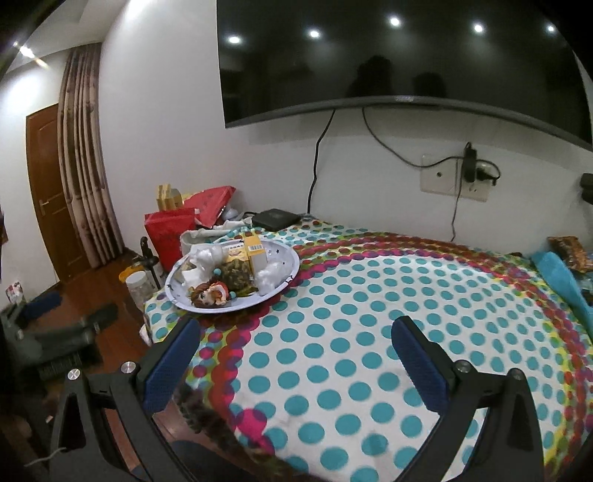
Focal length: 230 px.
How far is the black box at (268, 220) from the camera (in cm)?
66.7
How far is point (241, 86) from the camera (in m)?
0.47
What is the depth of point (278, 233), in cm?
58.7
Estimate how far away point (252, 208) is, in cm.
77.6
